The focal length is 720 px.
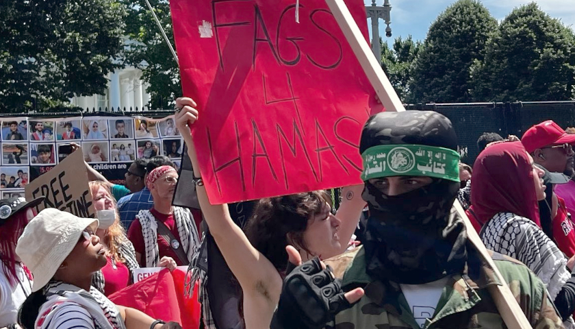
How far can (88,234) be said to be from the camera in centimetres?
320

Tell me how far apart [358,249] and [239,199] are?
98cm

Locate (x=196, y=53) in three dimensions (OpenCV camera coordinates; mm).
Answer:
(-383, -467, 3051)

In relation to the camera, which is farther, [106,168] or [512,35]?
[512,35]

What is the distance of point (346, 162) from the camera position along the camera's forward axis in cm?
323

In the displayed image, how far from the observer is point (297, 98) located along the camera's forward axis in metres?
3.26

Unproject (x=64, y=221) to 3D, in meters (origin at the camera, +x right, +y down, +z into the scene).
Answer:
(-0.96, 0.25, 3.12)

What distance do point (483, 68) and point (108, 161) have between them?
28501 mm

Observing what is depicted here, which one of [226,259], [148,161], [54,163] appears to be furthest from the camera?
[54,163]

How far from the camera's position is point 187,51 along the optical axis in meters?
3.04

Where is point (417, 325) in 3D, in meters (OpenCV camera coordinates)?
(0.34, 0.42, 1.88)

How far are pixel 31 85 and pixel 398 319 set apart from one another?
2372 centimetres

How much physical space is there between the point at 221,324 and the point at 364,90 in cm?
124

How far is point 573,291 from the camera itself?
10.0 ft

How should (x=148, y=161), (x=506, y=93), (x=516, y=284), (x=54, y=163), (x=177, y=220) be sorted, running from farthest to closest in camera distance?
(x=506, y=93), (x=54, y=163), (x=148, y=161), (x=177, y=220), (x=516, y=284)

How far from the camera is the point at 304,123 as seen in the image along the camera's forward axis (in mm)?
3242

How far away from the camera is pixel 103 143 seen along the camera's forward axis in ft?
33.3

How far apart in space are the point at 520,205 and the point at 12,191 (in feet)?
25.7

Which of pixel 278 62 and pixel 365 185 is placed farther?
pixel 278 62

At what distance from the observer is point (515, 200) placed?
137 inches

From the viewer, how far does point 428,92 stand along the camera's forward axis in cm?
3841

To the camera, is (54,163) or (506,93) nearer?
(54,163)

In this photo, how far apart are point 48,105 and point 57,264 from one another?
2367cm
